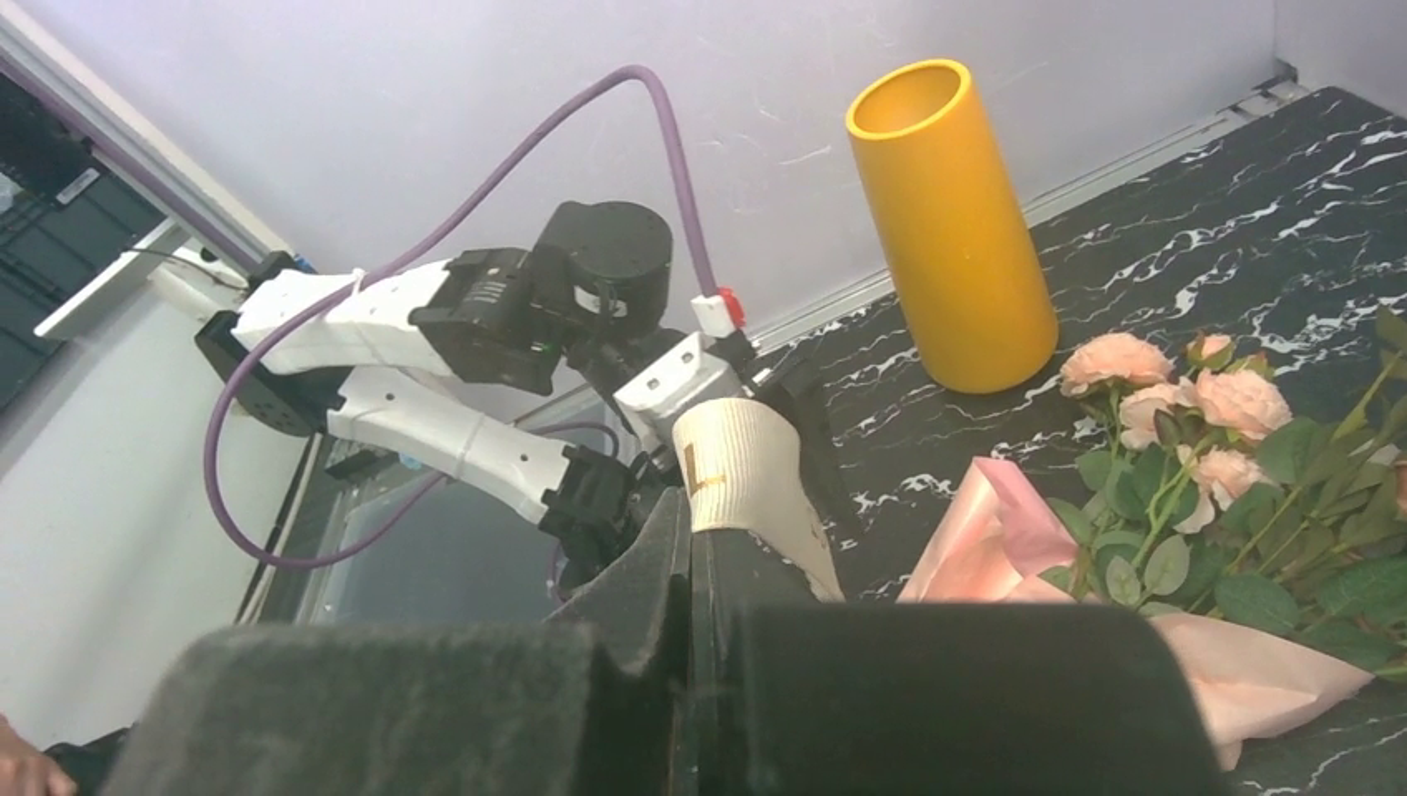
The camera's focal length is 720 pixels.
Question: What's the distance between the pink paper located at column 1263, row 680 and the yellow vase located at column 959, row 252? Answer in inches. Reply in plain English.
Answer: The distance from the pink paper located at column 1263, row 680 to the yellow vase located at column 959, row 252 is 12.6in.

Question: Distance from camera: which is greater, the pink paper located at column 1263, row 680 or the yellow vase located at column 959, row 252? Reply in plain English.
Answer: Measured from the camera, the farther of the pink paper located at column 1263, row 680 and the yellow vase located at column 959, row 252 is the yellow vase.

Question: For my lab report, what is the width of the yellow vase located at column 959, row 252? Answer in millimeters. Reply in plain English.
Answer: For the yellow vase located at column 959, row 252, the width is 100mm.

